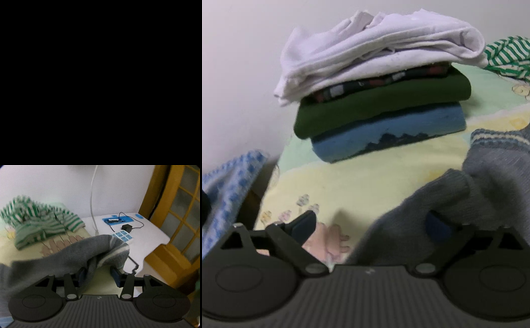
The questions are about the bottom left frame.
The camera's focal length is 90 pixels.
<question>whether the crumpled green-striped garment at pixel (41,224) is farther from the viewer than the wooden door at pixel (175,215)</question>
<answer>no</answer>
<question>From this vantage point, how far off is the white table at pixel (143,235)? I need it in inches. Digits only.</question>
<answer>24.1</answer>
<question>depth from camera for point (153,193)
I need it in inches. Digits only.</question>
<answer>37.8</answer>
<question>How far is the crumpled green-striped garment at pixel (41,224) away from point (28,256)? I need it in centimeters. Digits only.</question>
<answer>11.2</answer>
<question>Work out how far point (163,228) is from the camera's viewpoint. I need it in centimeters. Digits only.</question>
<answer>100.6</answer>
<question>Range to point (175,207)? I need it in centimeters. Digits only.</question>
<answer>78.0</answer>
